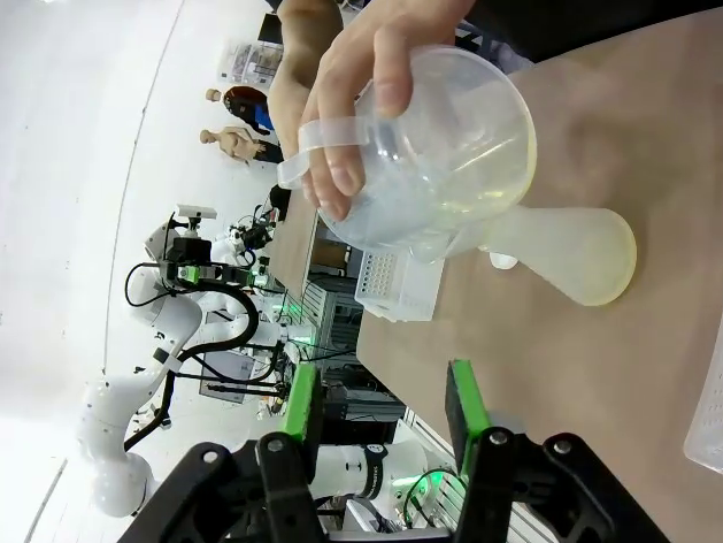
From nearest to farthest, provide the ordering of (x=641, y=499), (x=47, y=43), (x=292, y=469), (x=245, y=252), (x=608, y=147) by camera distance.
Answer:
(x=292, y=469), (x=641, y=499), (x=608, y=147), (x=245, y=252), (x=47, y=43)

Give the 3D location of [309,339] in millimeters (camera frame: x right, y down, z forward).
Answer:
(-237, 312, 1877)

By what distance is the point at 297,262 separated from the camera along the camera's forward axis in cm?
191.4

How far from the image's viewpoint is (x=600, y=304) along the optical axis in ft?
1.250

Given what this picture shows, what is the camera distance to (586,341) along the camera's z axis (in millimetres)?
402

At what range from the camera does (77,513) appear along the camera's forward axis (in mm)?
2278

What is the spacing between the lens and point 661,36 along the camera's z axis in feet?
1.072

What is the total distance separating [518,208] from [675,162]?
0.189m

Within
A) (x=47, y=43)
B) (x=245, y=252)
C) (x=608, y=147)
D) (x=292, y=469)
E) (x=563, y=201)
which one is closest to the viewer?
(x=292, y=469)

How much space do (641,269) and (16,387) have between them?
525.3cm

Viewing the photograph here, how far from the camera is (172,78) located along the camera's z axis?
4.061 m

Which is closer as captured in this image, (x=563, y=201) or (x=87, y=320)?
(x=563, y=201)

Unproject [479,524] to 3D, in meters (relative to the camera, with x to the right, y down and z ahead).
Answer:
(0.026, 0.055, 0.077)

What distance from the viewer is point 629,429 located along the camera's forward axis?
32.4cm

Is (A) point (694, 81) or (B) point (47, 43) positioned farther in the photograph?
(B) point (47, 43)

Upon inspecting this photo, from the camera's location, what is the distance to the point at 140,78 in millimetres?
3894

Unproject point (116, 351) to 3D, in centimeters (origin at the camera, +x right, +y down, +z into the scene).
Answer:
(-266.7, 85.7, 393.9)

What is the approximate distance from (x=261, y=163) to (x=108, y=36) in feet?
8.293

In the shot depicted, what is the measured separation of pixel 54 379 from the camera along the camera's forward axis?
3582 millimetres

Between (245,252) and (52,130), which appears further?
(52,130)

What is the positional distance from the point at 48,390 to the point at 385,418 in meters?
3.862

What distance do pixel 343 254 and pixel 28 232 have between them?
3.457 m

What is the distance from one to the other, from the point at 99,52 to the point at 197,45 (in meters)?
1.194
